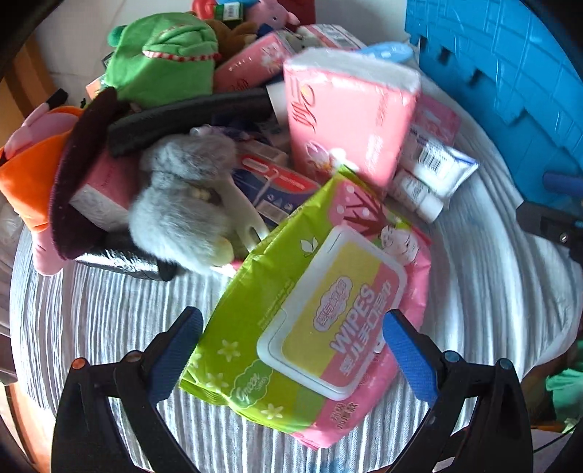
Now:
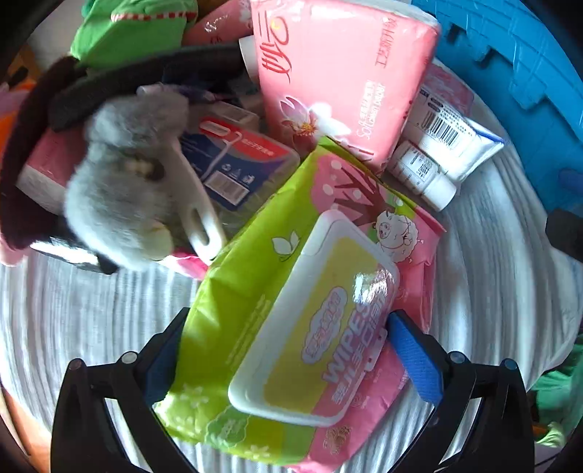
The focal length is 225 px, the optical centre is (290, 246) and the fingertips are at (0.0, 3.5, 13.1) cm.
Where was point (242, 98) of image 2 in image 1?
[269, 136]
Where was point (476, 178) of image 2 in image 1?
[463, 191]
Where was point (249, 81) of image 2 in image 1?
[275, 122]
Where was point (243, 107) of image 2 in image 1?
[272, 145]
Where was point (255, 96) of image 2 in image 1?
[280, 136]
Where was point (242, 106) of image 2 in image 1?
[271, 144]
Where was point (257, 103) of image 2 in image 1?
[283, 142]
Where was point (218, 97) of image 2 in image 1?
[251, 136]
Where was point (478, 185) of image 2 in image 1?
[465, 197]
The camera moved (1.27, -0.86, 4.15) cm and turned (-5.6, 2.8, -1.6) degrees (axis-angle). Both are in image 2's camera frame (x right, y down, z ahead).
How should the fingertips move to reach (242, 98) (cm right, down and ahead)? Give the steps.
Same point in image 1: (269, 136)
Lens distortion: too large to triangulate
Estimated depth ≈ 14.6 cm
Right of the camera ≈ -3.8 cm
Down from the camera ≈ -11.7 cm
From the fingertips = (right, down, depth) − fingertips = (-3.8, -11.7, 14.6) − (0.0, 3.5, 13.1) = (-3.8, -15.2, 1.5) cm
If I closed now, would that point be between the fingertips? no
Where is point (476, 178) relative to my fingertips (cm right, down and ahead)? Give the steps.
Same point in image 1: (463, 191)
Lens distortion: too large to triangulate
Estimated depth ≈ 13.9 cm
Right of the camera ≈ 16.2 cm
Down from the camera ≈ -6.0 cm
From the fingertips = (right, down, depth) − fingertips = (16.2, -6.0, 13.9) − (0.0, 3.5, 13.1) = (16.2, -9.5, 0.8) cm
If I closed now, would that point be between the fingertips? no
